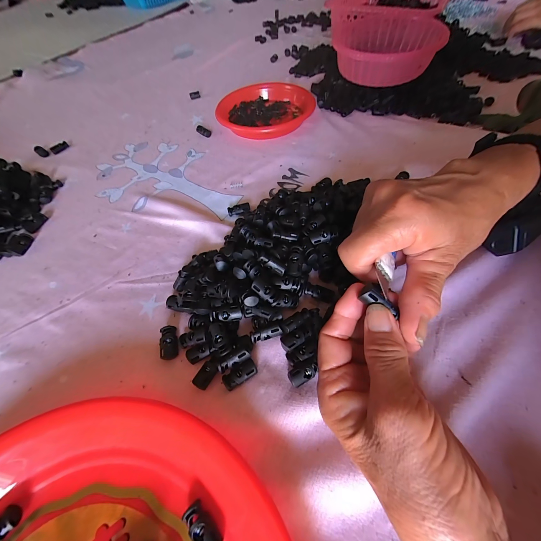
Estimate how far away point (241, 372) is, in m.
0.18
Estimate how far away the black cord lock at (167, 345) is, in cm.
20.6
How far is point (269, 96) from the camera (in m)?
0.40
